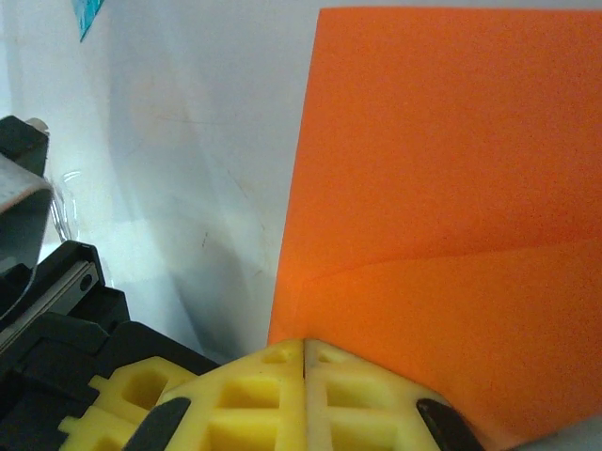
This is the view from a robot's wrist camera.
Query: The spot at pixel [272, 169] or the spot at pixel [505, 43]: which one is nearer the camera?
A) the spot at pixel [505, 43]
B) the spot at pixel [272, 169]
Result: A
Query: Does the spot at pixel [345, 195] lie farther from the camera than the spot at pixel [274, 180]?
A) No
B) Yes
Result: A
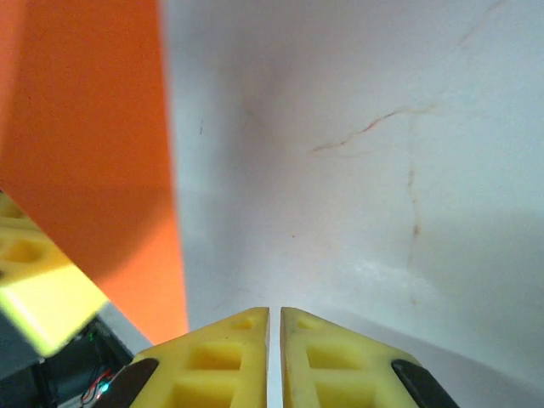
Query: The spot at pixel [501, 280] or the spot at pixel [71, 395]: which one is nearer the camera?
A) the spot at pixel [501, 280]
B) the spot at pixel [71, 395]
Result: A
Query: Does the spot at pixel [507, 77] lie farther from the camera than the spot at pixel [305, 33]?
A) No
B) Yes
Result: A
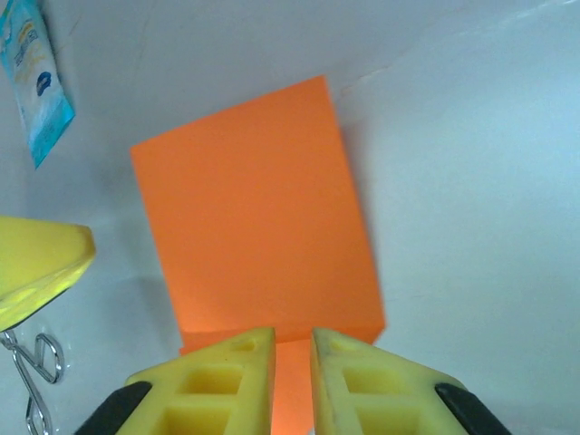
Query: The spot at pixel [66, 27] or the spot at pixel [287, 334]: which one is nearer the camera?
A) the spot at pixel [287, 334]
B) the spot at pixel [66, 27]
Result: A
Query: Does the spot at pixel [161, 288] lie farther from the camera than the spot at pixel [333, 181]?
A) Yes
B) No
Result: A
